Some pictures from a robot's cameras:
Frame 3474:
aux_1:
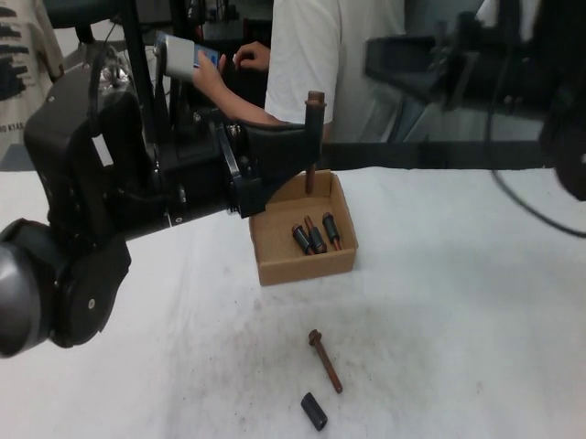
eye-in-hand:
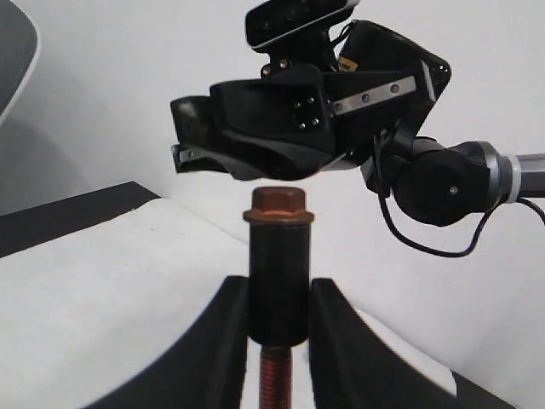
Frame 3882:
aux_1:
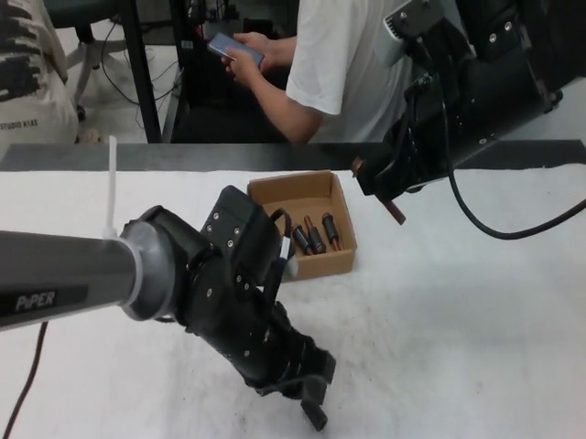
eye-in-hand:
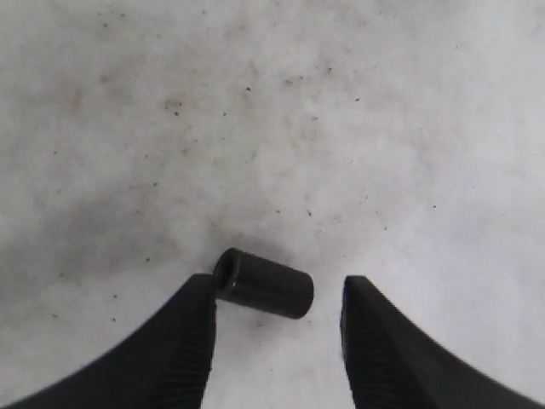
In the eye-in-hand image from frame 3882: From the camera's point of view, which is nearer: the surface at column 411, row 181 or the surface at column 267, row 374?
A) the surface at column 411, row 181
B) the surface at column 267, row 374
B)
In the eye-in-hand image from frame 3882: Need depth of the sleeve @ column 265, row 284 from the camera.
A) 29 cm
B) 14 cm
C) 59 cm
B)
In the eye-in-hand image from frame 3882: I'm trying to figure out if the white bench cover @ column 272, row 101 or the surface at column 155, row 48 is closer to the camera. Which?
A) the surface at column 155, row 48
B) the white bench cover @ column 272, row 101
A)
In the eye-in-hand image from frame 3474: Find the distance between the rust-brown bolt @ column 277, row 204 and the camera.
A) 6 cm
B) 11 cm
B)
